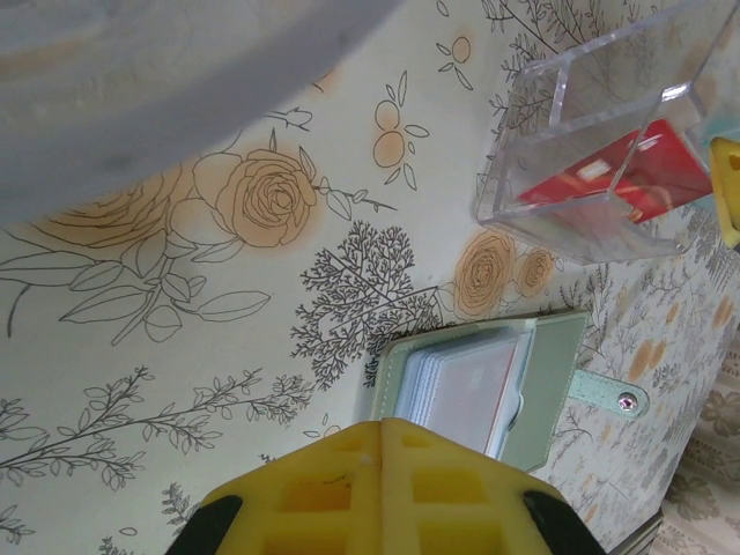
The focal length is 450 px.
Test item: indicate whether the red credit card @ x=664, y=178 is located left or right of the gripper.

right

Distance from the jaw tips to the red credit card @ x=664, y=178 along the approach axis (cm)?

10.1 centimetres

To line the tool tip up with the red credit card @ x=664, y=178, do you move up or down in the image?

up

